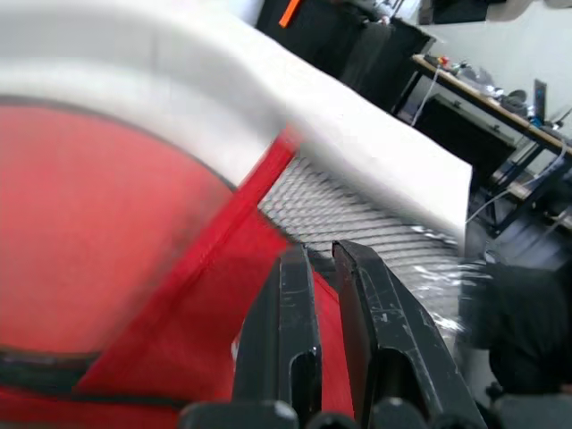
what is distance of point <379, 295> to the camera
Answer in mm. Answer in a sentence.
Point <379, 295> has a depth from the camera of 72 mm.
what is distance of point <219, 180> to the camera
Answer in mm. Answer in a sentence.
Point <219, 180> has a depth from the camera of 210 mm.
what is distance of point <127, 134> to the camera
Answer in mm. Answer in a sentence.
Point <127, 134> has a depth from the camera of 223 mm.
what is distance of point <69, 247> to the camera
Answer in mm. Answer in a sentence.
Point <69, 247> has a depth from the camera of 160 mm.
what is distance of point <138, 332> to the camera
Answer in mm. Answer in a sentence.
Point <138, 332> has a depth from the camera of 135 mm.
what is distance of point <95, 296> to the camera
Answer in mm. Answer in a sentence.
Point <95, 296> has a depth from the camera of 144 mm.
